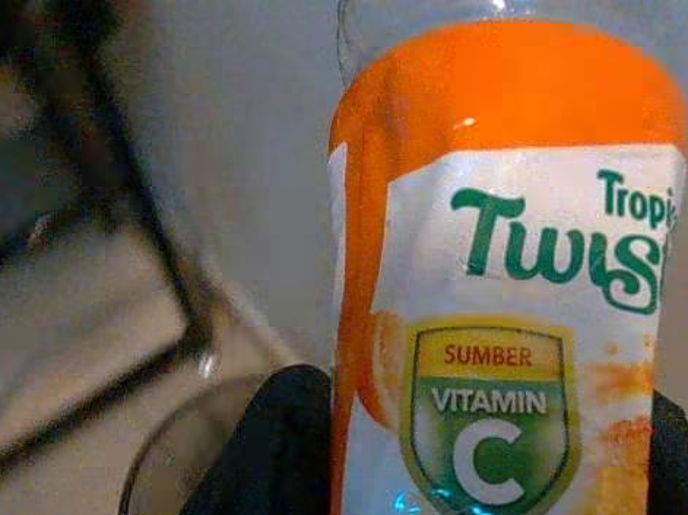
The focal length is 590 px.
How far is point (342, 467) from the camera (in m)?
0.07
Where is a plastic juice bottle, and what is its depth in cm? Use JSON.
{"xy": [511, 134], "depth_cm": 6.4}
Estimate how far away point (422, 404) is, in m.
0.07
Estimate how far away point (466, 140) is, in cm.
6.5
